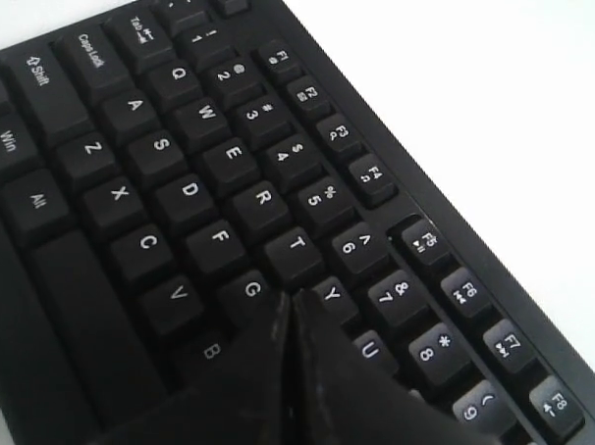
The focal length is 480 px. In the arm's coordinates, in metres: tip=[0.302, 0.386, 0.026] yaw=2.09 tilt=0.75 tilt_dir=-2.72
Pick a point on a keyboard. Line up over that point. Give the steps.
Keyboard: at (179, 164)
Where the gripper would land: (282, 358)
Gap right in the image ≈ -0.034 m
Gap up in the image ≈ 0.060 m
Image right, in the arm's axes = (cos(yaw), sin(yaw)) = (cos(2.09), sin(2.09)) = (-0.496, 0.868)
Image up, in the arm's axes = (-sin(yaw), cos(yaw)) = (-0.868, -0.496)
Move = gap right × image right + gap up × image up = -0.034 × (-0.496, 0.868) + 0.060 × (-0.868, -0.496) = (-0.035, -0.059) m
Target = tip + move = (0.302, 0.386) + (-0.035, -0.059) = (0.267, 0.327) m
Distance to move = √((-0.035)² + (-0.059)²) = 0.069 m
Lined up before moving (within 0.02 m)? 0.069 ≥ 0.02, so no
